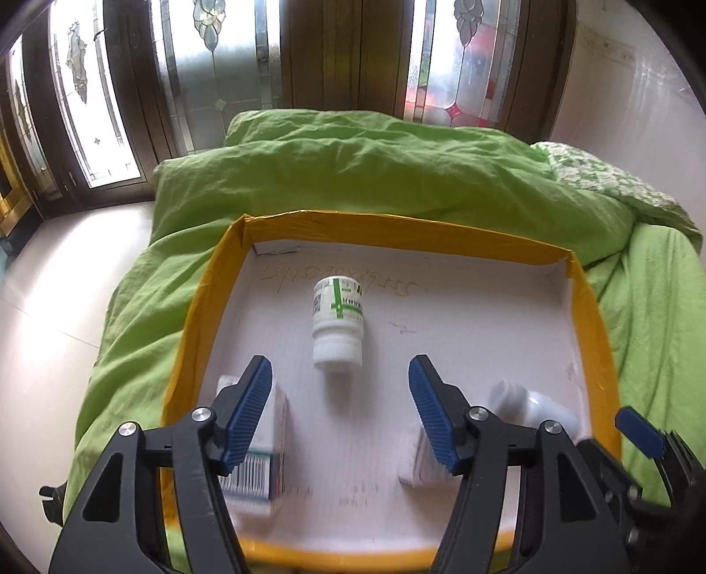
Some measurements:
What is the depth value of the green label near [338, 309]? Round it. Depth: 6 inches.
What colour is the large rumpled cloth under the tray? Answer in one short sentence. The cloth is green.
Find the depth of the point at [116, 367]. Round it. Depth: 6 inches.
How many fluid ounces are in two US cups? 16 fluid ounces
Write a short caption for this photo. Gripper reaching over bottles and boxes in a tray
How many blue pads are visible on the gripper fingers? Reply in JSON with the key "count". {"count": 3}
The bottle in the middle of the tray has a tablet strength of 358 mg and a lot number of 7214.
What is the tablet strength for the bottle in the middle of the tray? 358 mg
